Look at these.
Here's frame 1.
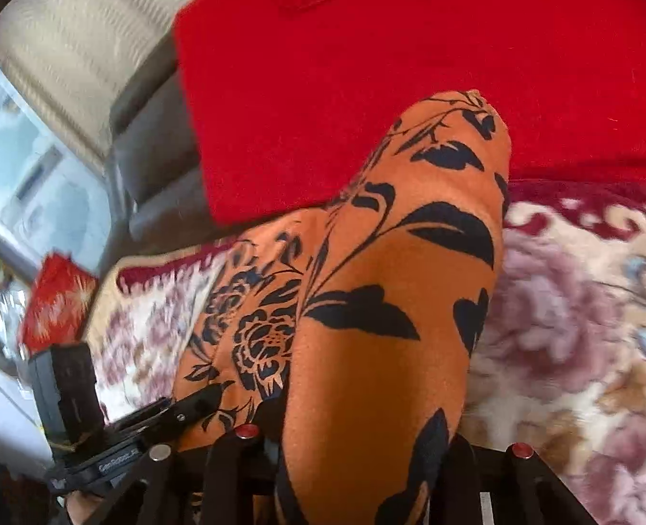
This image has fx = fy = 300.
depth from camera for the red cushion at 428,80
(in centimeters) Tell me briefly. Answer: 28 centimeters or so.
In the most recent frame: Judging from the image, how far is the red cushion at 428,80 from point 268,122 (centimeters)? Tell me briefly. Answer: Close to 22 centimeters.
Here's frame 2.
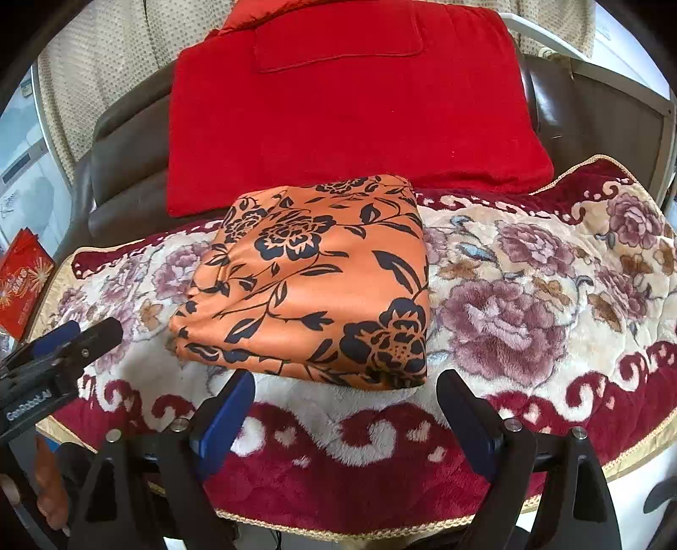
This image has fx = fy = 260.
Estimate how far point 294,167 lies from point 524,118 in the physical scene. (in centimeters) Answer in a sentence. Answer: It comes to 55 centimeters.
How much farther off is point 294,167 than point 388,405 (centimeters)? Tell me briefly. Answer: Close to 27 centimeters.
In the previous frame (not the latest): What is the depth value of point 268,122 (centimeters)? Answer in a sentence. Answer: Point 268,122 sits about 38 centimeters away.
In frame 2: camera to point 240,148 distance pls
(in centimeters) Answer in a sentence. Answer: I'd say 45 centimeters.
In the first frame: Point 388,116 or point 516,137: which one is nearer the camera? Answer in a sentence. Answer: Point 516,137 is closer to the camera.
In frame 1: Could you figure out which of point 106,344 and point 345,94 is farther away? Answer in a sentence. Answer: Point 106,344 lies farther out.
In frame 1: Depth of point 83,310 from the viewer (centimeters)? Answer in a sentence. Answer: Point 83,310 sits about 66 centimeters away.
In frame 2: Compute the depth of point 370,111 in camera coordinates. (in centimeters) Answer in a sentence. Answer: Its depth is about 42 centimeters.
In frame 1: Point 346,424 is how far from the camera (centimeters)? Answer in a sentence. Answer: The depth is 6 centimeters.
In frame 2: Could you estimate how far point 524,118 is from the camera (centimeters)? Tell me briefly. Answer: Around 39 centimeters.
